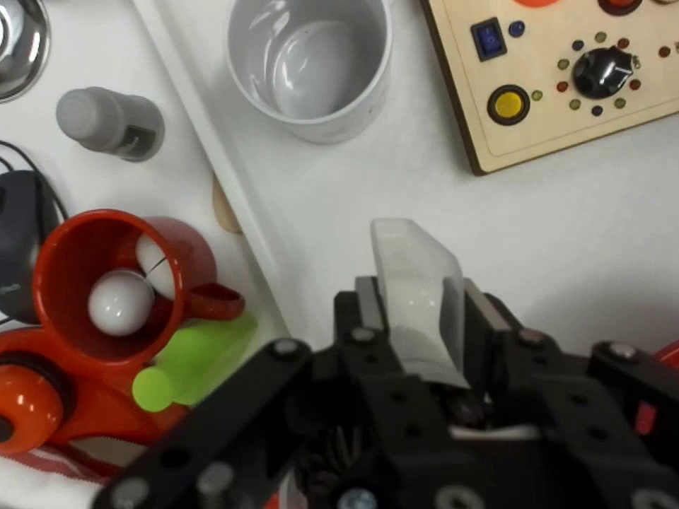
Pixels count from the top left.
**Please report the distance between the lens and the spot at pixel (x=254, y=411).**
3.9 inches

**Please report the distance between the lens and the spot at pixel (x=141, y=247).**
12.8 inches

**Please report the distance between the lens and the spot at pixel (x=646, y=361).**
4.7 inches

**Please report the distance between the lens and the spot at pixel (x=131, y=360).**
11.4 inches

